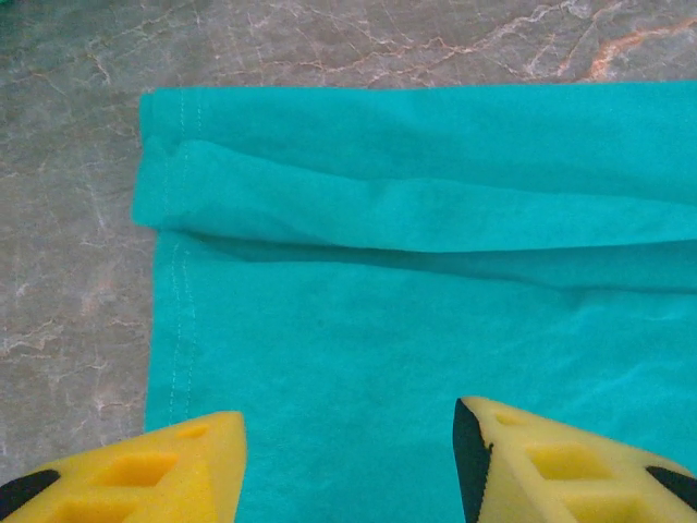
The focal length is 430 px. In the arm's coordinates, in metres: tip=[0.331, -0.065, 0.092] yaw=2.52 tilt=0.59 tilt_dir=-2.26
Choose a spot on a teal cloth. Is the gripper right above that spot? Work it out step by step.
Teal cloth: at (376, 256)
Going straight down, the gripper lands at: (341, 377)
Offset right in the image ≈ 0.014 m
Offset up in the image ≈ 0.048 m
Image right, in the arm's axes = (cos(yaw), sin(yaw)) = (cos(2.52), sin(2.52)) = (-0.813, 0.582)
Image up, in the arm's axes = (-sin(yaw), cos(yaw)) = (-0.582, -0.813)
Move = offset right · image right + offset up · image up = 0.014 · (-0.813, 0.582) + 0.048 · (-0.582, -0.813) = (-0.039, -0.031) m
New position = tip + move = (0.331, -0.065) + (-0.039, -0.031) = (0.292, -0.096) m
Length of the move = √((-0.039)² + (-0.031)²) = 0.050 m
Lined up (within 0.02 m)? 0.050 ≥ 0.02, so no
